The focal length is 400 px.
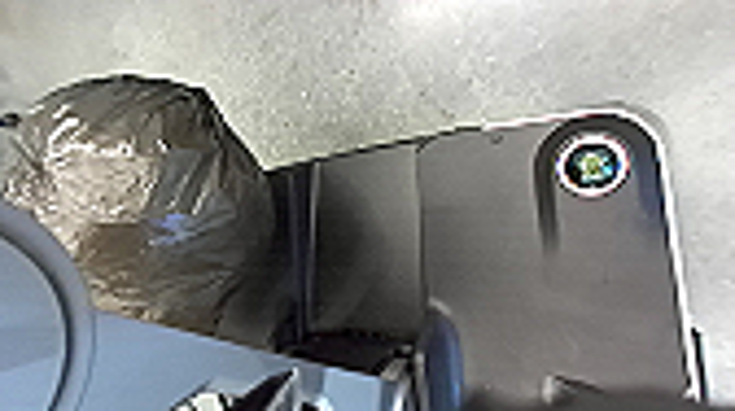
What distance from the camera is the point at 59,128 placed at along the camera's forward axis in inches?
14.70

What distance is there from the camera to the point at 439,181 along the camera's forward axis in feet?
1.426

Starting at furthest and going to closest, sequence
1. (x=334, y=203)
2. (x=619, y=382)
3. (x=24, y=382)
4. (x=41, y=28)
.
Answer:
(x=41, y=28) → (x=334, y=203) → (x=619, y=382) → (x=24, y=382)

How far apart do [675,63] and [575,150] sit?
33.0 cm

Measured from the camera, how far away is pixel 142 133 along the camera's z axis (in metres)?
0.372

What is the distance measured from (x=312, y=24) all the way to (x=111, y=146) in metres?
0.569

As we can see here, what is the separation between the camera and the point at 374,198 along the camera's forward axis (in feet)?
1.731

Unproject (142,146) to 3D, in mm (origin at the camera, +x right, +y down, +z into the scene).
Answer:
(-210, -55, 369)

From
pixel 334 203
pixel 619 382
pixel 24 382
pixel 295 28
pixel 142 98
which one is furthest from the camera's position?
pixel 295 28

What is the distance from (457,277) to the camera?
41.7 cm

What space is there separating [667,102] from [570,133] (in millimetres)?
302

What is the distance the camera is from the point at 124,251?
0.377 m

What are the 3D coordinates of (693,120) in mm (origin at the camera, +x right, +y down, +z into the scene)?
(443, -116, 535)

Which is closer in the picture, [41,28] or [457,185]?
[457,185]

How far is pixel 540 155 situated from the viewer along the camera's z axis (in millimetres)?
382

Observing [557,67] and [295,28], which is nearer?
[557,67]

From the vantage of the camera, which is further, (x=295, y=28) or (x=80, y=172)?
(x=295, y=28)

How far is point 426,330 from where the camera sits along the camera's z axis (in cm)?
41.1

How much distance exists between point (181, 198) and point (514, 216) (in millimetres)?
324

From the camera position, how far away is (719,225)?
52.9cm

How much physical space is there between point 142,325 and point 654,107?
66.0 centimetres

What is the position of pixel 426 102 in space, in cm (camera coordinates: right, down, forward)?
(10.8, -18.7, 71.7)

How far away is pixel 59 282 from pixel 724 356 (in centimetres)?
73.9
